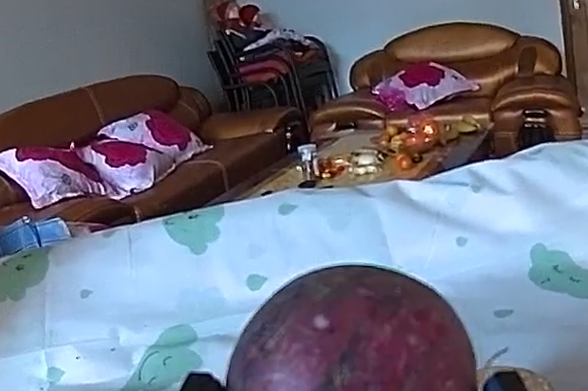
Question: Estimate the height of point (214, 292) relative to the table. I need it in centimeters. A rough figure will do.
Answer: approx. 2 cm

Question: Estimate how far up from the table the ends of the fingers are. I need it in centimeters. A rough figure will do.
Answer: approx. 10 cm

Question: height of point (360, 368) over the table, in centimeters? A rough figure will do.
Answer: approx. 12 cm

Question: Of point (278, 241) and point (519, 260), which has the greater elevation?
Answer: point (278, 241)

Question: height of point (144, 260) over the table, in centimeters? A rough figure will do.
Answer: approx. 4 cm

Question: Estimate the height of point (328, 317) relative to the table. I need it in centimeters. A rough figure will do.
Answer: approx. 13 cm

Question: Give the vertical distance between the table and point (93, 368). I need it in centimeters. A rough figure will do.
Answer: approx. 0 cm

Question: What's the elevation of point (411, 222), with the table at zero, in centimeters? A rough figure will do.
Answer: approx. 3 cm

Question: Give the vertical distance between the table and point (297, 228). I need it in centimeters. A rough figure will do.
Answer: approx. 4 cm

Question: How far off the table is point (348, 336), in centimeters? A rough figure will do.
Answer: approx. 13 cm

